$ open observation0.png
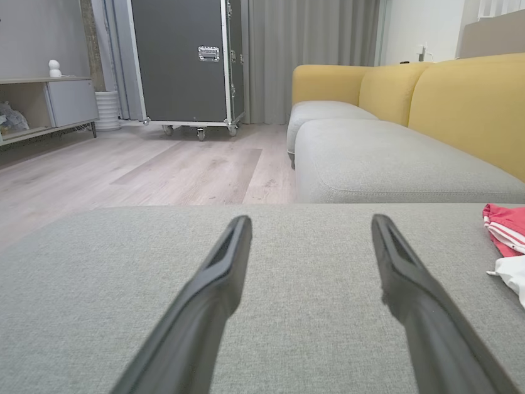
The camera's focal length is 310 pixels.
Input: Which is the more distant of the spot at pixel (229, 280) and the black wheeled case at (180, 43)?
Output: The black wheeled case at (180, 43)
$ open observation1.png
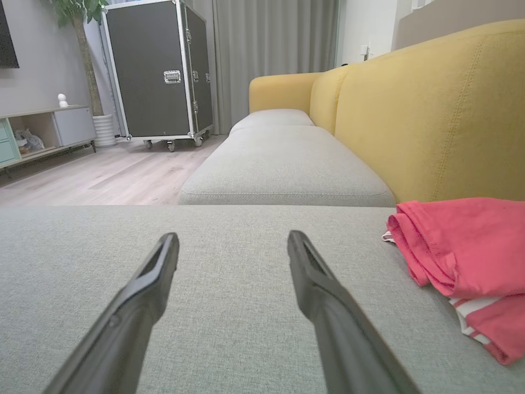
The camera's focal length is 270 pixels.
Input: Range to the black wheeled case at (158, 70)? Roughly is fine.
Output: 2.4 meters
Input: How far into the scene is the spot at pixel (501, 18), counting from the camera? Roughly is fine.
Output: 0.8 meters
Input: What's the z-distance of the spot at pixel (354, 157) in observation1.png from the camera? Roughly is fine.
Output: 0.9 meters
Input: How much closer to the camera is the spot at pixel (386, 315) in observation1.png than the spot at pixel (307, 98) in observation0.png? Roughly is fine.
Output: 2.5 meters
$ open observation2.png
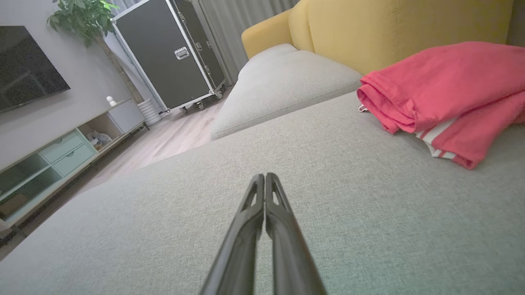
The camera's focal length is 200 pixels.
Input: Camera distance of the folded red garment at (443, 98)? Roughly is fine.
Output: 0.2 meters
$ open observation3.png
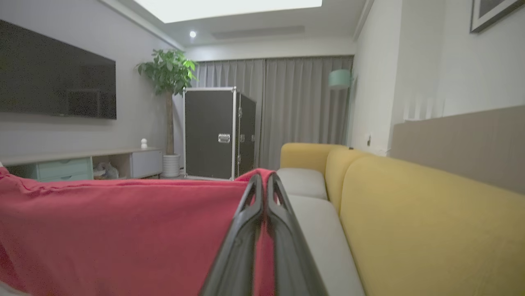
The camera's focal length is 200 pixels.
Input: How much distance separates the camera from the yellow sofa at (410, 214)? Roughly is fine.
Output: 0.5 meters
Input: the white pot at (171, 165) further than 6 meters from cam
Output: Nope
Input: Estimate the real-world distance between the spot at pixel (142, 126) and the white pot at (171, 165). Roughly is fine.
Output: 0.7 meters
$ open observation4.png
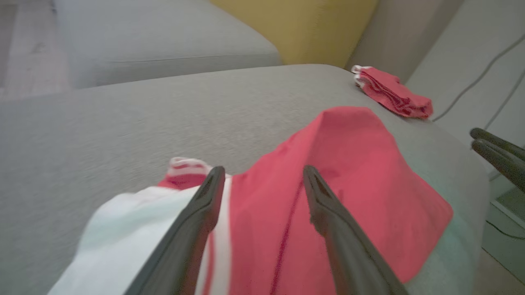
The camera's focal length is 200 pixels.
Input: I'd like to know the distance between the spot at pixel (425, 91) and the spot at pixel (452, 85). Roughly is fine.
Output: 0.1 meters
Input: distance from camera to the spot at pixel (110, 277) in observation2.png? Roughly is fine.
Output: 0.2 meters
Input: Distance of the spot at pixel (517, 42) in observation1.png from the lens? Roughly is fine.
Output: 0.5 meters
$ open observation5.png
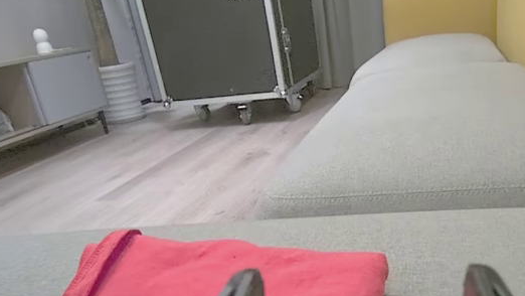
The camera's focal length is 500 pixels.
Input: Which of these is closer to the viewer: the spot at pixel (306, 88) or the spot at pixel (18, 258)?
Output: The spot at pixel (18, 258)
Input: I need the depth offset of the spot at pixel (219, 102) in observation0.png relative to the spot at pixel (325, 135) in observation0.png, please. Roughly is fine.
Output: 1.5 meters
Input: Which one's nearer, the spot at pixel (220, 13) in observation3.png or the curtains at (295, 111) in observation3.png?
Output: The spot at pixel (220, 13) in observation3.png
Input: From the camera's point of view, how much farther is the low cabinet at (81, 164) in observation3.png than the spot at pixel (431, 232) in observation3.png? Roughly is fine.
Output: 1.5 meters
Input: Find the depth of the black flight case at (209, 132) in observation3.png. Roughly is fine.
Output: 2.5 meters
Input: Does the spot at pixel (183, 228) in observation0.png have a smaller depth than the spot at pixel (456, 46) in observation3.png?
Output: Yep
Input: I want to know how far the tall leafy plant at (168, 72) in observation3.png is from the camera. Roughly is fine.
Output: 2.9 meters
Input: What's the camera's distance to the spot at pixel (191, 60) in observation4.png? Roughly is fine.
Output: 0.5 meters
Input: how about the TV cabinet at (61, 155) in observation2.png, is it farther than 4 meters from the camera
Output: Nope
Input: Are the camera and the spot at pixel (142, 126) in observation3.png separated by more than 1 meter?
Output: Yep
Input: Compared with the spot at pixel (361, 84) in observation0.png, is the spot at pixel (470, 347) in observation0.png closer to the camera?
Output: Yep
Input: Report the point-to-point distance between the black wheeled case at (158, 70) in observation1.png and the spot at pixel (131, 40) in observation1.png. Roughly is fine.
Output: 0.3 meters
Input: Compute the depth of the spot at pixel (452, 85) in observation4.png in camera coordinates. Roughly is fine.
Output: 0.8 meters
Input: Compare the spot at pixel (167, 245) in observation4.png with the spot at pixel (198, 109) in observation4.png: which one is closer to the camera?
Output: The spot at pixel (167, 245) in observation4.png
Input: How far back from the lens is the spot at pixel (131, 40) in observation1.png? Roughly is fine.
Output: 2.4 meters
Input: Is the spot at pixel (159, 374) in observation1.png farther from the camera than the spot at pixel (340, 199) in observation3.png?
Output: Nope
